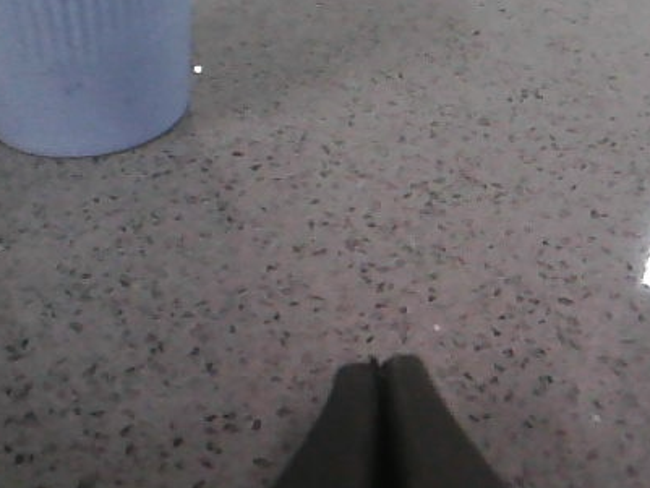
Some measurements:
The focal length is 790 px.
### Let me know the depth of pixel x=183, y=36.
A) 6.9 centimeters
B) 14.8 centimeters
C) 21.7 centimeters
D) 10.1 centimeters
C)

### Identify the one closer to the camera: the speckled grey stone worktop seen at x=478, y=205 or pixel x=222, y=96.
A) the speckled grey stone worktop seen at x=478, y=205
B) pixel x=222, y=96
A)

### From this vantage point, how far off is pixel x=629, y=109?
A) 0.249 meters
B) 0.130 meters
A)

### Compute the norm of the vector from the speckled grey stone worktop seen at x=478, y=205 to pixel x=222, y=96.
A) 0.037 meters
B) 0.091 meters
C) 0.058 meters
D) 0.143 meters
B)

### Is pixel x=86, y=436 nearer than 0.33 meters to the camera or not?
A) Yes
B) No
A)

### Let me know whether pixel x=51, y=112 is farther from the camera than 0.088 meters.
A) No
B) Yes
B)

